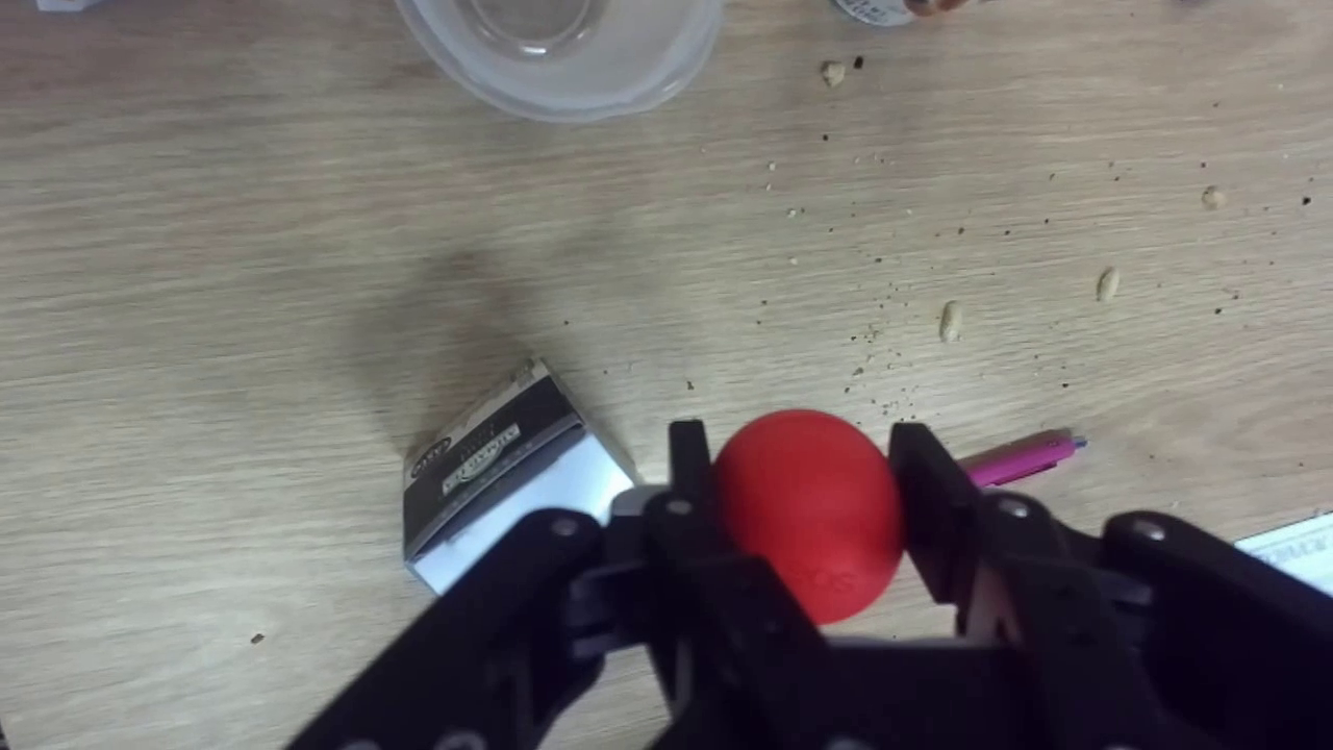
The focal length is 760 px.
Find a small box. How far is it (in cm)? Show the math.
Position in the image: (521, 459)
Endpoints: (409, 569), (588, 424)
Apparent size = √((588 - 409)² + (569 - 424)²) = 230 px
Actual size ≈ 6.6 cm
Depth = focal length × actual size / apparent size = 760 × 6.6 / 230 = 21.8 cm
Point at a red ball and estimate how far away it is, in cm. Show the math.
Position in the image: (807, 488)
Endpoints: (741, 429), (890, 580)
Apparent size = √((890 - 741)² + (580 - 429)²) = 212 px
Actual size ≈ 4.1 cm
Depth = focal length × actual size / apparent size = 760 × 4.1 / 212 = 14.7 cm
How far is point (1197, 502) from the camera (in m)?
0.438
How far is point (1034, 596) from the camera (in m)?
0.095
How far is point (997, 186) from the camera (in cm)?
34.1
